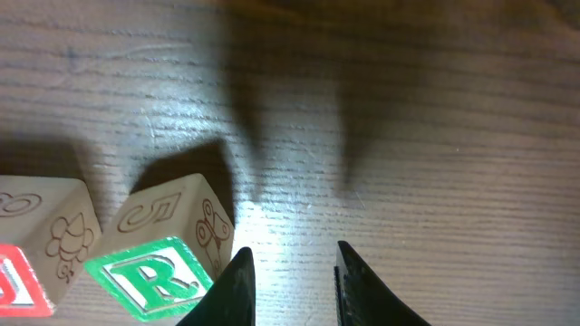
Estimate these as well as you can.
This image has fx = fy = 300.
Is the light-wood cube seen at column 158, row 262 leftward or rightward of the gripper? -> Going by the photo, left.
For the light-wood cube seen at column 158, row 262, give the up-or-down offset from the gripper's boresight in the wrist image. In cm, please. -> Jog 1.0 centimeters up.
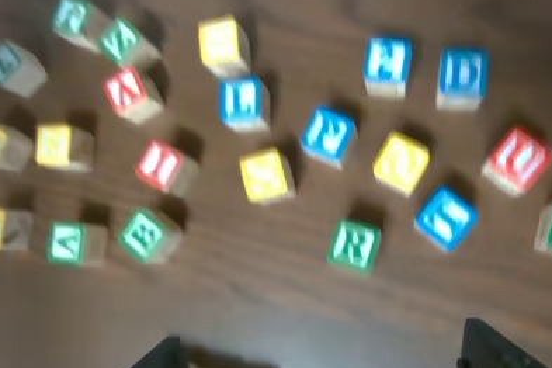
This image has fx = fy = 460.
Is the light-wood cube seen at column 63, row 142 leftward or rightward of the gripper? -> Going by the photo, left.
